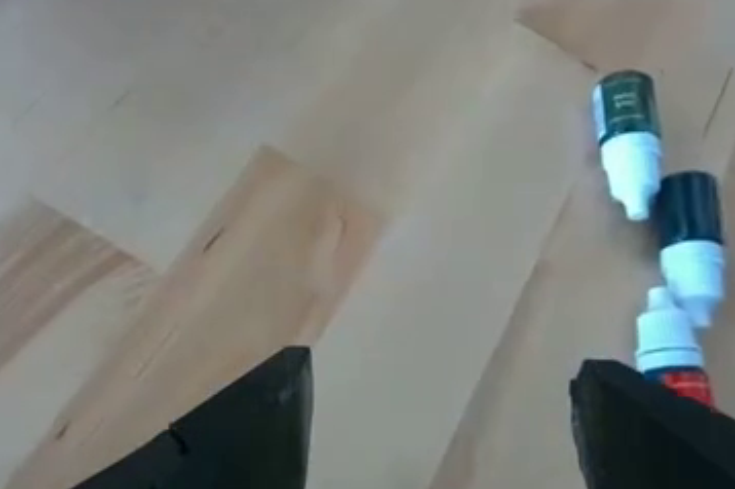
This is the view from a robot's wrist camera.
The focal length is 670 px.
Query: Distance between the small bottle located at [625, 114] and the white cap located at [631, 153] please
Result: 15 millimeters.
